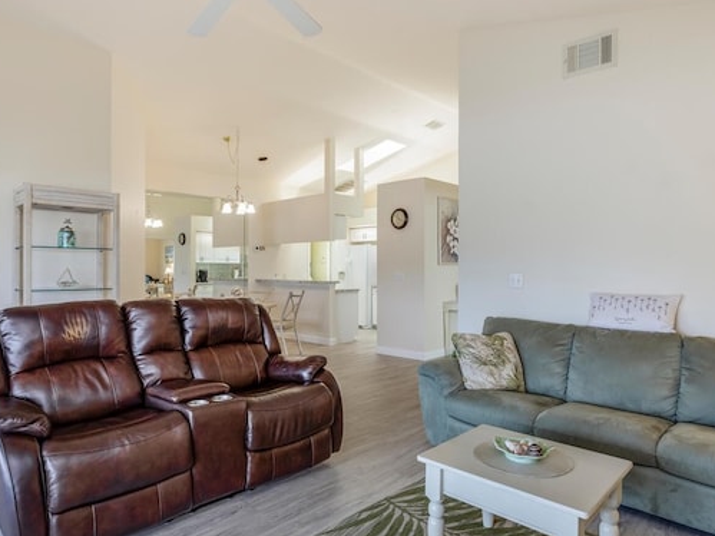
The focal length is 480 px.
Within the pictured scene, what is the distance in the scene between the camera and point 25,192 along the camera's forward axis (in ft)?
13.1

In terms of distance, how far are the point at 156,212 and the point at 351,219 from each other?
515cm

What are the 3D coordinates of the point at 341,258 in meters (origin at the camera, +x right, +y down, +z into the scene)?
(-0.33, -0.20, 9.83)

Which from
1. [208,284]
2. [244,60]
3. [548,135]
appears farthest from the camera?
[208,284]

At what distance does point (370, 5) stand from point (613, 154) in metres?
2.19

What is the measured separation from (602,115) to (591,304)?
1403mm

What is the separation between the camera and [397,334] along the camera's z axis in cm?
665

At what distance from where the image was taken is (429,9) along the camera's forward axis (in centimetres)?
379

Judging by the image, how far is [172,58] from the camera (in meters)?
4.82

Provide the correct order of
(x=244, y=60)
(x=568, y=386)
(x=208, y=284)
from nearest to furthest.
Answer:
1. (x=568, y=386)
2. (x=244, y=60)
3. (x=208, y=284)

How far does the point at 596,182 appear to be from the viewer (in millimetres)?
3593

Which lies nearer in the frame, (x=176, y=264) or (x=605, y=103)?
(x=605, y=103)

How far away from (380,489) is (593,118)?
302 cm

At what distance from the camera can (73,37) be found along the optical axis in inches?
171

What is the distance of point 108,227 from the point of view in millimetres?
4687

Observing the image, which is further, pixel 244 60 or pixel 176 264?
pixel 176 264

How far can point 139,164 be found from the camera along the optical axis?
5328 millimetres

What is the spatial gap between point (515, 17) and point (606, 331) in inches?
100

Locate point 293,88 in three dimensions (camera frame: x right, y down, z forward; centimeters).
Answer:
(-79, -221, 577)

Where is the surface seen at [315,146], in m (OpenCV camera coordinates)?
(-0.69, -2.00, 7.81)

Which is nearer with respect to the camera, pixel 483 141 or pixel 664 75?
pixel 664 75

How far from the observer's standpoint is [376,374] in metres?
5.54

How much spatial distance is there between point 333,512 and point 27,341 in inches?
71.7
